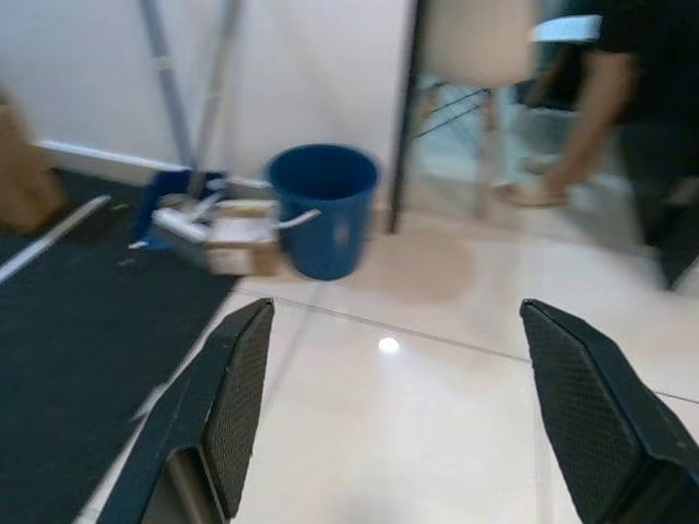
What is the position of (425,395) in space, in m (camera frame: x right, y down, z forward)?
(0.151, 0.284, 0.902)

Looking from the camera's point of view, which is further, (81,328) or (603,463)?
(81,328)

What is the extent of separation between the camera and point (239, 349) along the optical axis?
0.083m

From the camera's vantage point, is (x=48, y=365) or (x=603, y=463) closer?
(x=603, y=463)

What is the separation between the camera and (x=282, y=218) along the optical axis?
1.043 m

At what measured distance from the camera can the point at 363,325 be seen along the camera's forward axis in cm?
102.6

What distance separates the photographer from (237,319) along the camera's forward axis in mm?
102

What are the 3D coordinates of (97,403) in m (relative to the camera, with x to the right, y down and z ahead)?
(-0.500, 0.291, 0.872)

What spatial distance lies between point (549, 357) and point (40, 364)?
109.4 cm

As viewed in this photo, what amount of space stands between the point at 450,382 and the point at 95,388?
72.3 centimetres

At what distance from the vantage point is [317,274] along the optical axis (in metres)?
1.114

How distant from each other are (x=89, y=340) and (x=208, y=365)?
104.8 centimetres

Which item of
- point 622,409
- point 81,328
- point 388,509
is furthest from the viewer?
point 81,328

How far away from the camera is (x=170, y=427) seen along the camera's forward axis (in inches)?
2.69

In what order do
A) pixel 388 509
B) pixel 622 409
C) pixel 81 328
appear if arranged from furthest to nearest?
pixel 81 328 > pixel 388 509 > pixel 622 409

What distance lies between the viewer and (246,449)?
8.7 centimetres

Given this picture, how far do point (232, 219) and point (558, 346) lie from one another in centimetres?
108.2

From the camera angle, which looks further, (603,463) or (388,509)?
(388,509)

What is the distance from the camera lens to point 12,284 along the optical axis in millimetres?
1074

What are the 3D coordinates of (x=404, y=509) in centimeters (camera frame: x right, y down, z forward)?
(9.3, 44.0, 76.8)

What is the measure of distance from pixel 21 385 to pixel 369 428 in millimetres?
704

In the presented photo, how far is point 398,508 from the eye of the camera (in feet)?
2.525

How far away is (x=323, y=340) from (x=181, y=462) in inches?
37.15
